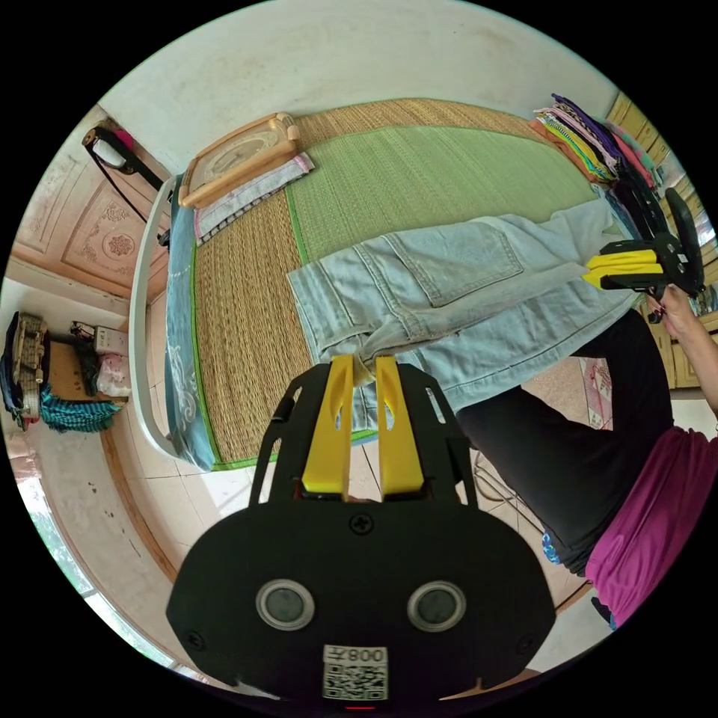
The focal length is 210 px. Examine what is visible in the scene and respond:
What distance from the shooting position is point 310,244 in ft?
1.555

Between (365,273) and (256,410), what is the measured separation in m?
0.388

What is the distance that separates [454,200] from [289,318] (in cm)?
56.9

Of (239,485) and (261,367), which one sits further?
(239,485)

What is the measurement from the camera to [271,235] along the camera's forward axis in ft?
1.600

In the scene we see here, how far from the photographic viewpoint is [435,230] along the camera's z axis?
0.421 meters

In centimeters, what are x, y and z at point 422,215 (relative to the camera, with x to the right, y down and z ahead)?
(16.4, -39.7, 46.1)

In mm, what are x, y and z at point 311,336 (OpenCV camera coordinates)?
(-108, -60, 445)

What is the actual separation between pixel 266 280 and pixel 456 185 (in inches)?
24.83

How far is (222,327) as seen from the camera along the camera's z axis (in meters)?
0.471

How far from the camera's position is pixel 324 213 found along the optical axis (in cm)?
48.0

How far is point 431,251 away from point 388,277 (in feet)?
0.411

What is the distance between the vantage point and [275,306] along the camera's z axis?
0.466 meters

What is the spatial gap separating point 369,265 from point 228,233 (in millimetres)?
479

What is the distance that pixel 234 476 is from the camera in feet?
3.949

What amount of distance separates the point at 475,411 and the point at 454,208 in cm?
54.4

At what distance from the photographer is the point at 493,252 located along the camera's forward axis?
405 millimetres

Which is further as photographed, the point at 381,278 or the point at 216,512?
the point at 216,512

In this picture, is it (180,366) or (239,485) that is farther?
(239,485)

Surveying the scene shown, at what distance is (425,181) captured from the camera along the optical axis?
469 millimetres

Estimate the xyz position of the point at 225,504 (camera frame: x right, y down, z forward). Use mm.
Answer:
(-1046, 1074, 1199)
